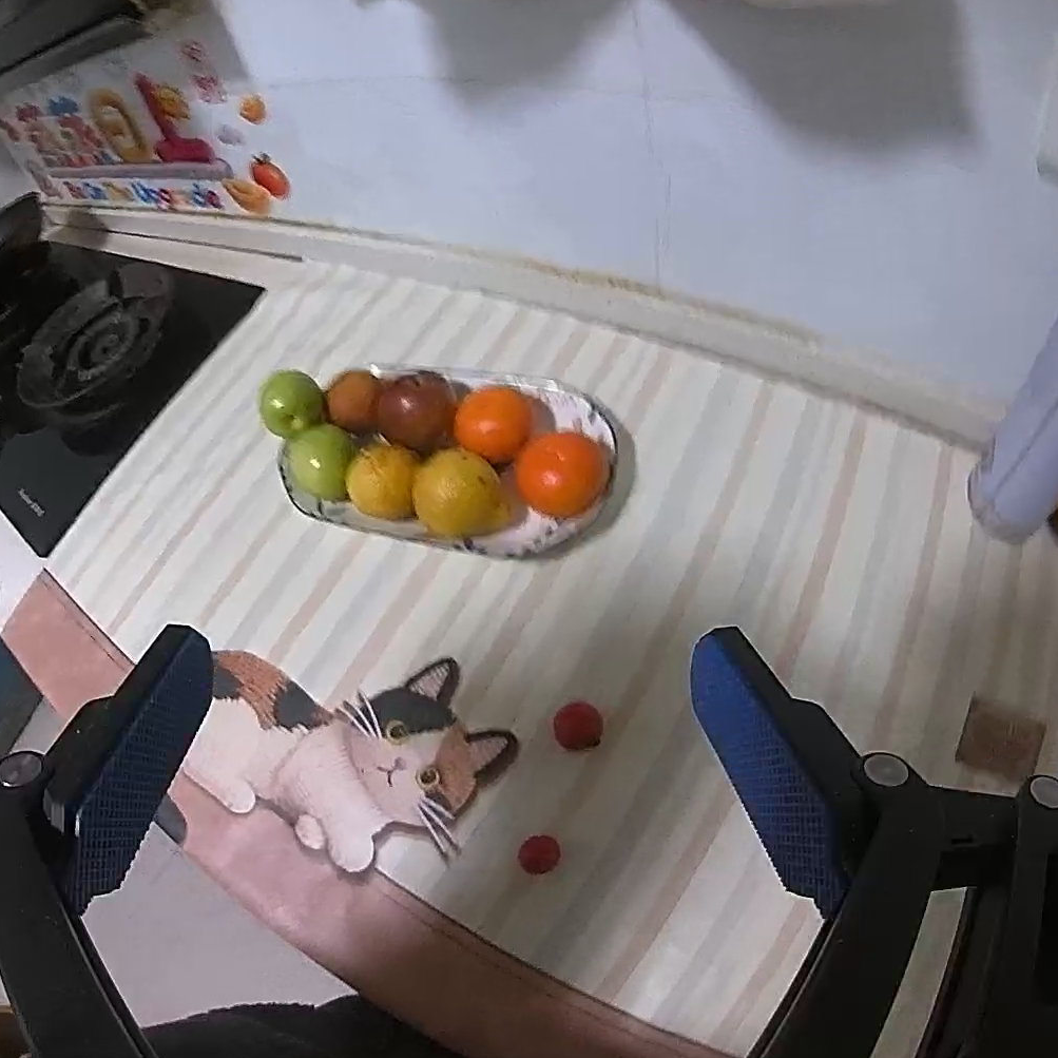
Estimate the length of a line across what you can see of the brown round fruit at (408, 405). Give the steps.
True span ≈ 5.9 cm
Edges: (378, 394), (451, 422)
Apparent span = √((451 - 378)² + (422 - 394)²) = 78 px
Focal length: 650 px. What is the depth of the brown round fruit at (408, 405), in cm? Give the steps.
Depth = focal length × true span / apparent span = 650 × 5.9 / 78 = 49.2 cm
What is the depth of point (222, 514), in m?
0.54
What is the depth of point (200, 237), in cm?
81.3
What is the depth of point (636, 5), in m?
0.31
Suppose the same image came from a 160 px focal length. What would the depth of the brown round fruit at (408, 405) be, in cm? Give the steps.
Depth = focal length × true span / apparent span = 160 × 5.9 / 78 = 12.1 cm
